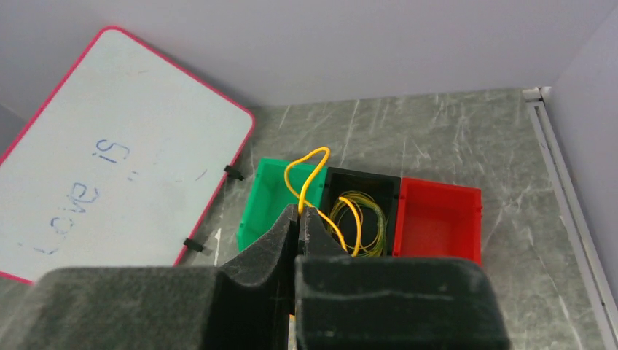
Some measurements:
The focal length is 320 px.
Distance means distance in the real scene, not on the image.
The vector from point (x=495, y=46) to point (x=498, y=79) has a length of 9.4 centimeters.
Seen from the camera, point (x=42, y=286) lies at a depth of 3.3 centimeters.
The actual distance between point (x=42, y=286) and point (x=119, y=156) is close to 58.0 centimeters.
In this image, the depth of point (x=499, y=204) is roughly 54.4 centimeters.
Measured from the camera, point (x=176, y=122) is 56.8 centimeters away.
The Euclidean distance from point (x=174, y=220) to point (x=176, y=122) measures 17.7 centimeters.
